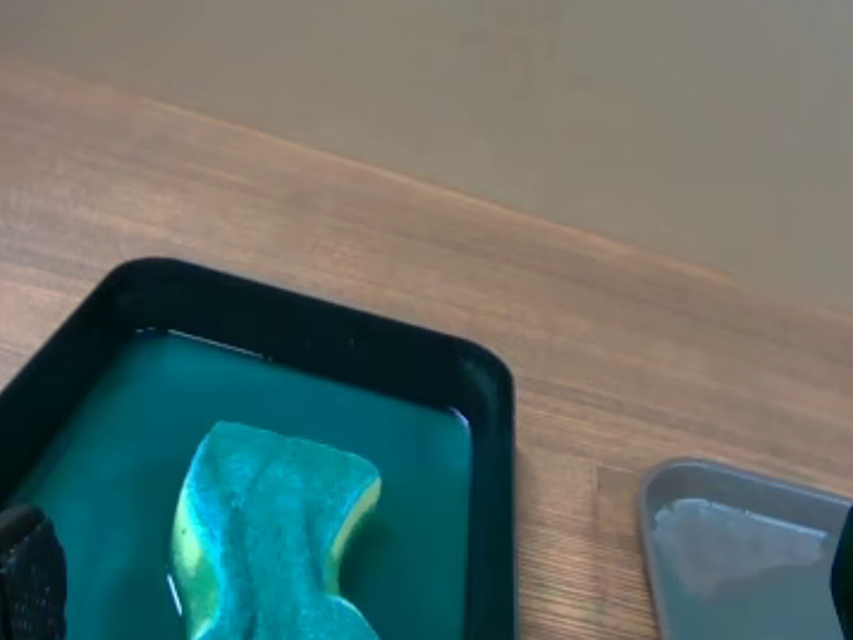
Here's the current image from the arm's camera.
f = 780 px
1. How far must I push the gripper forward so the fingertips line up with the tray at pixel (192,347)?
0.239 m
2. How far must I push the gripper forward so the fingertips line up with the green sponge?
0.134 m
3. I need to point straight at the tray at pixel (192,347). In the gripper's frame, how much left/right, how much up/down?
left: 0.120 m, then down: 0.118 m
